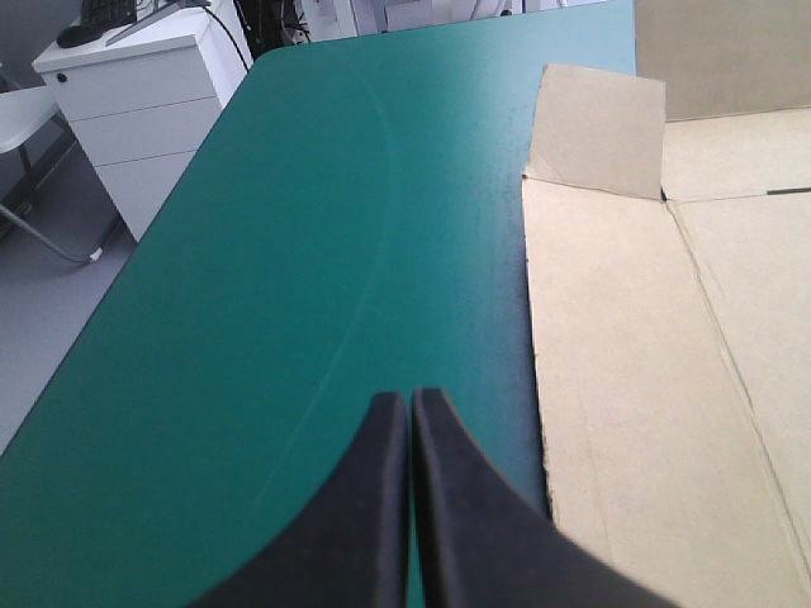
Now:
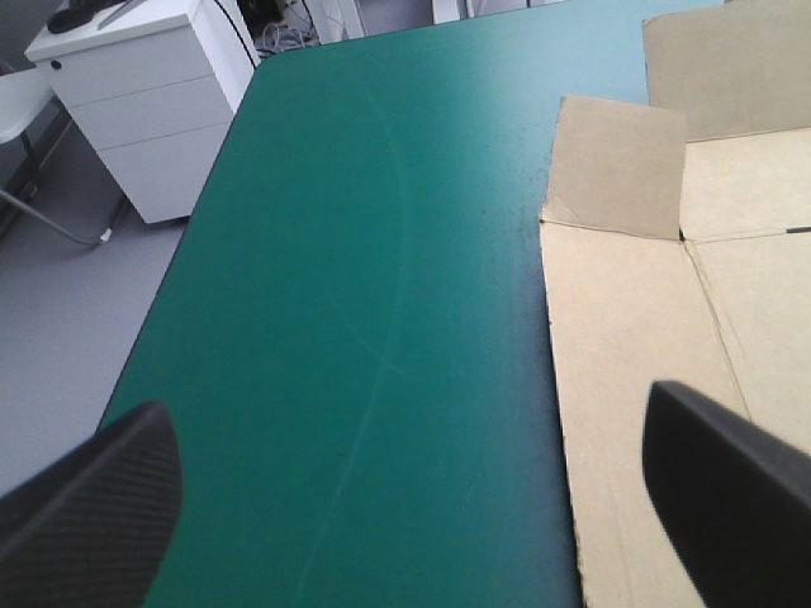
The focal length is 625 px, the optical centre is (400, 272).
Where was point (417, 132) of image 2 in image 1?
[409, 111]
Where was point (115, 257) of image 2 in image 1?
[104, 277]
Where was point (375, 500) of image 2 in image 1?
[344, 425]
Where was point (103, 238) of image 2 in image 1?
[93, 257]
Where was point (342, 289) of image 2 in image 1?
[325, 241]
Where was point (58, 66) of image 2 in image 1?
[64, 79]
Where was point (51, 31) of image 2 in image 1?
[60, 45]
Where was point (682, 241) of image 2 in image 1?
[664, 200]
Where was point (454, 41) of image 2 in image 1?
[448, 37]
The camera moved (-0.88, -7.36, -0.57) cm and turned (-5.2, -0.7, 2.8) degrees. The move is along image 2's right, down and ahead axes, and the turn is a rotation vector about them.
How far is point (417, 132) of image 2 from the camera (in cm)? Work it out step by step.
In image 1: (409, 111)
Lens distortion: small
Without the rotation = (409, 111) rotated by (5.2, 0.7, -2.8) degrees = (407, 48)
Disparity in y = 48 − 132 = -84 px
Pixels from centre = 48 − 272 = -224 px
Depth = (focal length × move down − pixels from centre × move ahead) / disparity = (625 × (-7.36) − (-224) × (-0.57)) / (-84) = (-4600 − 127.68) / (-84) = -4727.68 / (-84) = 56.3 cm
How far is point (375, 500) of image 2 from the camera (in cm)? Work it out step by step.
In image 1: (344, 425)
Lens distortion: small
Without the rotation = (344, 425) rotated by (5.2, 0.7, -2.8) degrees = (359, 368)
Disparity in y = 368 − 500 = -132 px
Pixels from centre = 368 − 272 = 96 px
Depth = (focal length × move down − pixels from centre × move ahead) / disparity = (625 × (-7.36) − 96 × (-0.57)) / (-132) = (-4600 − (-54.72)) / (-132) = -4545.28 / (-132) = 34.4 cm
